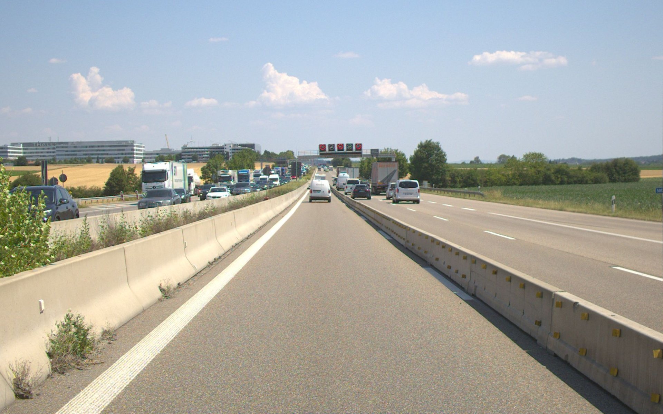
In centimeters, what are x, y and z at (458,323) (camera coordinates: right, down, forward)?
(145, 135, 1329)

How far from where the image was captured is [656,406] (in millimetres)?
7542

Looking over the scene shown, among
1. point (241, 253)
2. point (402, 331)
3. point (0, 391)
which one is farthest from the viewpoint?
point (241, 253)

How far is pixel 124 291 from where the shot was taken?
43.5 ft

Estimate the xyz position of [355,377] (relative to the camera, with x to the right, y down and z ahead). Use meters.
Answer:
(0.21, 1.42, 9.66)

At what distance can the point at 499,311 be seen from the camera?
1466 cm

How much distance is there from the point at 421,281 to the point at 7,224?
33.6ft

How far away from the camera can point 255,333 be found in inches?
487

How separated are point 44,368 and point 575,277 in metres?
12.6

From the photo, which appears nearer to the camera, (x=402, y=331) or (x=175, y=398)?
(x=175, y=398)

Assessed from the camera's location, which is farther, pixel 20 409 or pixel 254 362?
pixel 254 362

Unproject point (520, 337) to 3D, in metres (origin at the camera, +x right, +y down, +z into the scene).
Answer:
(1.96, 1.37, 12.10)

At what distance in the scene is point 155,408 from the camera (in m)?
8.17

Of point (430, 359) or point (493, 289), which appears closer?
point (430, 359)

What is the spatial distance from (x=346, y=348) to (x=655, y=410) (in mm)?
4092

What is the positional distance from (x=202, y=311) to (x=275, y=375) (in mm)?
5019

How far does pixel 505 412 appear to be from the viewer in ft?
26.6

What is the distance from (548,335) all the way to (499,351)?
1.90 ft

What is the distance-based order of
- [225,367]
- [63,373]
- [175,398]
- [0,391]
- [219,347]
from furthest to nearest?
[219,347] > [225,367] > [63,373] > [175,398] > [0,391]

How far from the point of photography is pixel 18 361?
28.4 feet

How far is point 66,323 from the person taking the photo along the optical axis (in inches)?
408

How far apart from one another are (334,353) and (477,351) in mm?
1336

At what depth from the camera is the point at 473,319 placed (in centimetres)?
1370
